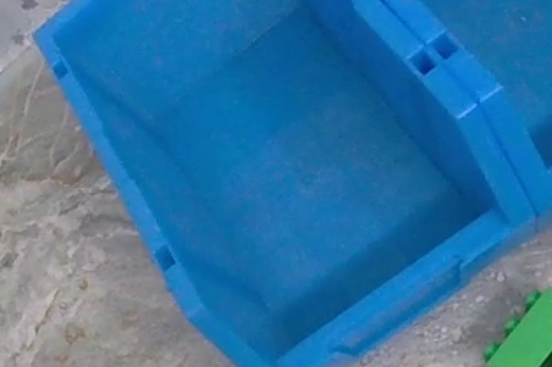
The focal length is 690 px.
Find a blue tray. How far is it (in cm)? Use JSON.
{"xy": [315, 179], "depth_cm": 41.9}
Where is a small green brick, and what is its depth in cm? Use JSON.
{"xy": [537, 334], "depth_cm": 32.1}
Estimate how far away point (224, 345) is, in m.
0.315
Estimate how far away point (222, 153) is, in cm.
45.0
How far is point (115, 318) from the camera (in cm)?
45.5
